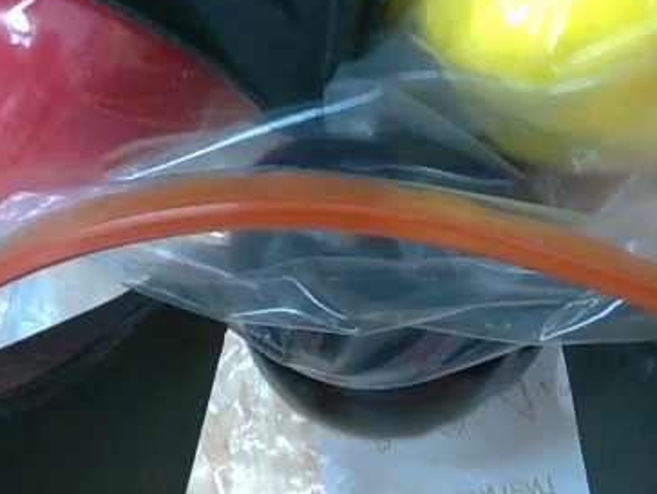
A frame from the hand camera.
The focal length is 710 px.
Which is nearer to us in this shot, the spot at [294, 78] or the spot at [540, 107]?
spot at [540, 107]
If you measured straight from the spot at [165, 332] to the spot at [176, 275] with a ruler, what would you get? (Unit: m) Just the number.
0.013
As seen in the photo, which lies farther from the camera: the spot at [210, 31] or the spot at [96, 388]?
spot at [210, 31]
